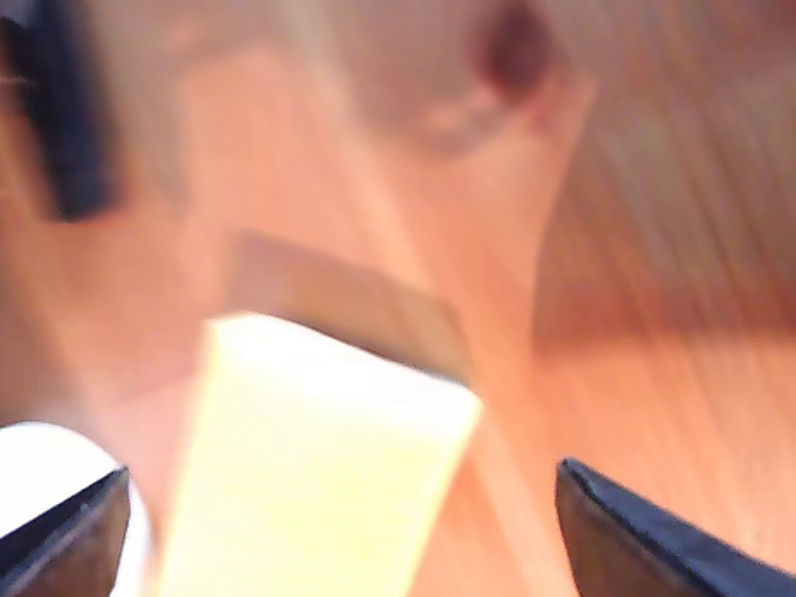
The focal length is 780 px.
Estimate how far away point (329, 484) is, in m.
0.155
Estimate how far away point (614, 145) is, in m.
0.140
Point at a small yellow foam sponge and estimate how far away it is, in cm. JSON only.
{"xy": [327, 446], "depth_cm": 15.3}
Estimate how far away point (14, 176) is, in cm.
20.2
